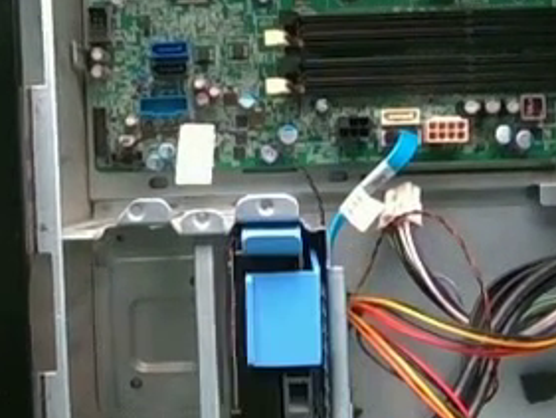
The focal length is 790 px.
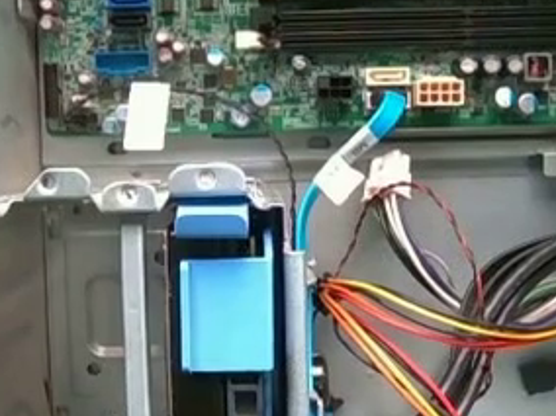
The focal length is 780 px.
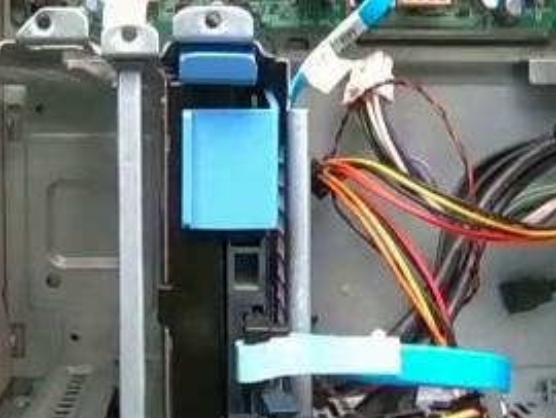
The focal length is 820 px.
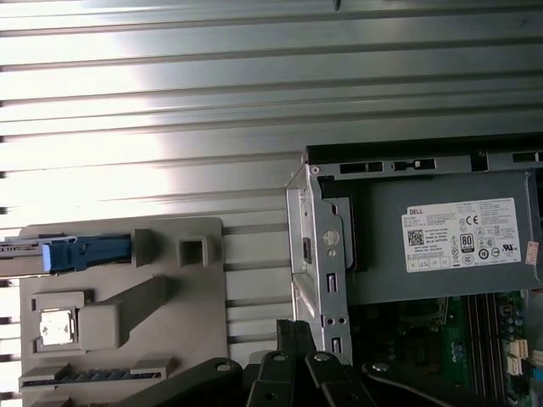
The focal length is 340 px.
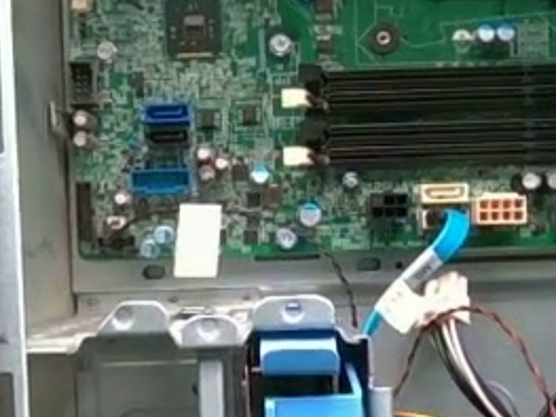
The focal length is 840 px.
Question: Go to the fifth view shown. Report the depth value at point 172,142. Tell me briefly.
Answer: Estimated at 12.4 inches.

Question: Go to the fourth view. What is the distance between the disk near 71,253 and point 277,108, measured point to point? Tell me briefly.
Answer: About 10.1 inches.

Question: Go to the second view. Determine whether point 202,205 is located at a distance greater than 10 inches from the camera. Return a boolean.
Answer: false

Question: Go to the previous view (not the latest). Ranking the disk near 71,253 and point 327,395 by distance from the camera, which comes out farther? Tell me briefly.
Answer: The farther one is the disk near 71,253.

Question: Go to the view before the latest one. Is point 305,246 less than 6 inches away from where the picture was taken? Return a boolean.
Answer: false

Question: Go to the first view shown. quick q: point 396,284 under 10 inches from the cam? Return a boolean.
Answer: false

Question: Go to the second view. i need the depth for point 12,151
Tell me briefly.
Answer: I'd estimate 11.2 inches.

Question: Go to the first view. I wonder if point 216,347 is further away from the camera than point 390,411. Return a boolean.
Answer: false

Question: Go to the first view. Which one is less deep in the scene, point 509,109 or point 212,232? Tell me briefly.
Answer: Point 212,232 is nearer.

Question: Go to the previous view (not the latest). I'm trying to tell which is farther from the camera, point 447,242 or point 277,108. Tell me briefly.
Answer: It's point 277,108.

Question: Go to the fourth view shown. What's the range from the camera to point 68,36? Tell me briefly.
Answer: 14.8 inches or so.

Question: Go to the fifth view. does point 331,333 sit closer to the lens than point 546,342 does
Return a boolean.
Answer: true

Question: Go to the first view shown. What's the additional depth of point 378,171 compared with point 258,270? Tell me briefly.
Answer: 3.5 inches, approximately.

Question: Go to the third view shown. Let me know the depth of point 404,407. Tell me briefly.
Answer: Roughly 10.8 inches.

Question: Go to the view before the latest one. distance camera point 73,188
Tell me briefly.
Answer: Roughly 14.5 inches from the viewpoint.

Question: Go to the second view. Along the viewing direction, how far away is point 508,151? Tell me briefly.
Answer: 12.9 inches or so.

